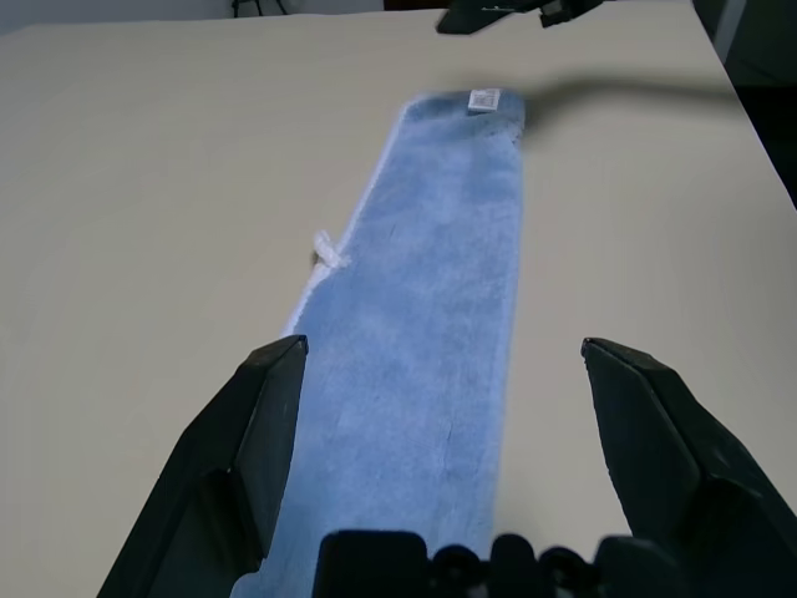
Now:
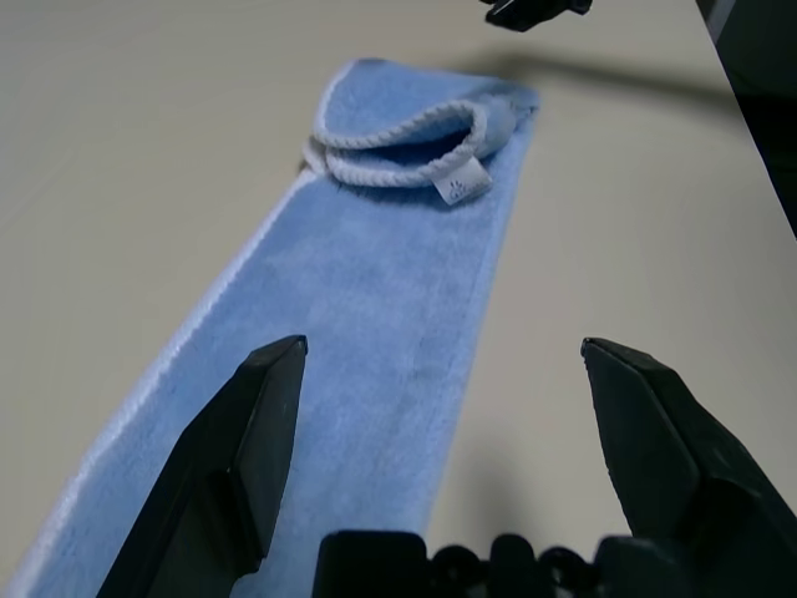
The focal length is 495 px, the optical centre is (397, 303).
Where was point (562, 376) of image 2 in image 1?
[591, 447]
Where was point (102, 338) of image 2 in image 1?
[151, 456]
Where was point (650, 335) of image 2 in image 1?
hidden
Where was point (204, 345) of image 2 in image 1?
hidden
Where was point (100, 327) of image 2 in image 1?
[148, 444]
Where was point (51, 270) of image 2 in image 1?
[99, 391]
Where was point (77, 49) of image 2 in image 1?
[102, 161]
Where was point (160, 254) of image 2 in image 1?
[195, 363]
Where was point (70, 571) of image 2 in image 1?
out of view
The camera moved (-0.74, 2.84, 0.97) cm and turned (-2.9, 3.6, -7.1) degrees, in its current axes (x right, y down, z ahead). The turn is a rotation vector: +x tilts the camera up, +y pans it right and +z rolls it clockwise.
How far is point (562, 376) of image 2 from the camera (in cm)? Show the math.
Match in image 1: (591, 447)
Lens distortion: small
Without the rotation = (591, 447) rotated by (2.9, -3.6, 7.1) degrees = (537, 438)
Parallax in y = 438 − 376 = 62 px
Pixels from centre = 438 − 303 = 135 px
Depth = (focal length × move down − pixels from centre × move ahead) / parallax = (495 × 2.84 − 135 × 0.97) / 62 = (1405.8 − 130.95) / 62 = 1274.85 / 62 = 20.6 cm
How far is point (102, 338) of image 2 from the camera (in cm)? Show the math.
Match in image 1: (151, 456)
Lens distortion: small
Without the rotation = (151, 456) rotated by (2.9, -3.6, 7.1) degrees = (98, 400)
Parallax in y = 400 − 338 = 62 px
Pixels from centre = 400 − 303 = 97 px
Depth = (focal length × move down − pixels from centre × move ahead) / parallax = (495 × 2.84 − 97 × 0.97) / 62 = (1405.8 − 94.09) / 62 = 1311.71 / 62 = 21.2 cm
